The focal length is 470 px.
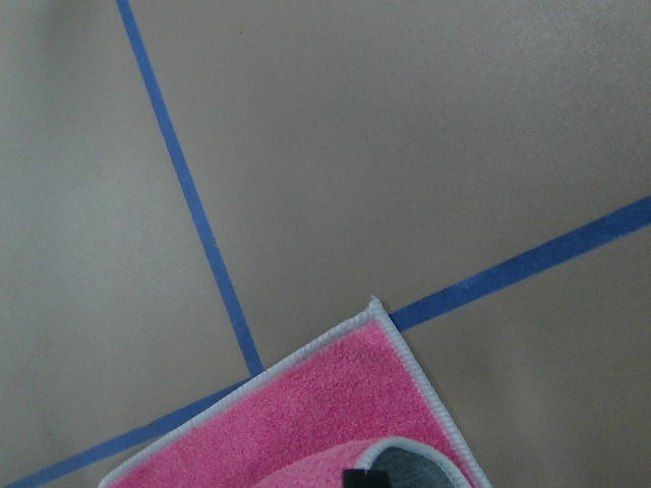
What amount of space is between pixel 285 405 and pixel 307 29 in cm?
20.2

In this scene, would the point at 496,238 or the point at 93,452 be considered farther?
the point at 93,452

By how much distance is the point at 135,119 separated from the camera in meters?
0.317

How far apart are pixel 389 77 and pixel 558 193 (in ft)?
0.318

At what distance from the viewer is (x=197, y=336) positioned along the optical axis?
283mm

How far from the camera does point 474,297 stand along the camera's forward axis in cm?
20.8

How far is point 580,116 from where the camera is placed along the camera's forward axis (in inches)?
7.55

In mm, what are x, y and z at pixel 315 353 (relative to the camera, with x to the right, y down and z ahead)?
(-5, 57, 241)

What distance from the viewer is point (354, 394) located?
0.757 ft

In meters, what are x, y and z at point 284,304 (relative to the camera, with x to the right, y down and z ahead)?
(-0.023, 0.034, 0.255)

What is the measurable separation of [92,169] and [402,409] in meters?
0.269

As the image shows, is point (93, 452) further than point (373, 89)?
Yes

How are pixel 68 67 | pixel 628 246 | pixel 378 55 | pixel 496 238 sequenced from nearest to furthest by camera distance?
pixel 628 246, pixel 496 238, pixel 378 55, pixel 68 67

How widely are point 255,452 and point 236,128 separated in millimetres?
183

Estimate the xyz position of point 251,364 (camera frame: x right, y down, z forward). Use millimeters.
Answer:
(-42, 69, 263)

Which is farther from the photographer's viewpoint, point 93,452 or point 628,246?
point 93,452

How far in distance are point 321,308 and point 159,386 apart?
129 millimetres

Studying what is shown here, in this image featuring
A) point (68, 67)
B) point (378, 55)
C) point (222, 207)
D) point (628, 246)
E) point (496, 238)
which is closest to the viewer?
point (628, 246)

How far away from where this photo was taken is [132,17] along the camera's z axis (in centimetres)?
32.2

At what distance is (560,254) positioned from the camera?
0.193m

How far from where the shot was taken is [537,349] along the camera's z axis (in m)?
0.196

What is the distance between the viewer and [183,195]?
0.962 feet

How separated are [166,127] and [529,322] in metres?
0.241
